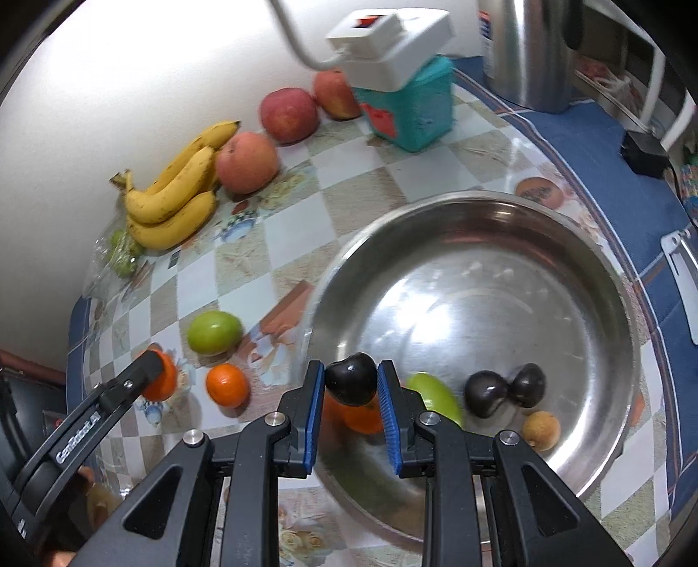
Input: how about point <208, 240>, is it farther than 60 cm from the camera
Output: No
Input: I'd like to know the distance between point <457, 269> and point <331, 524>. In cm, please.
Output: Roughly 21.4 cm in a straight line.
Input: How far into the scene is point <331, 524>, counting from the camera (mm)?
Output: 150 mm or so.
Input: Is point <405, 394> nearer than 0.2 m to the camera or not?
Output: Yes
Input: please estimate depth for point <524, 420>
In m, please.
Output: The depth is 0.135 m.
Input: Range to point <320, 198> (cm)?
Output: Roughly 24.0 cm from the viewpoint.
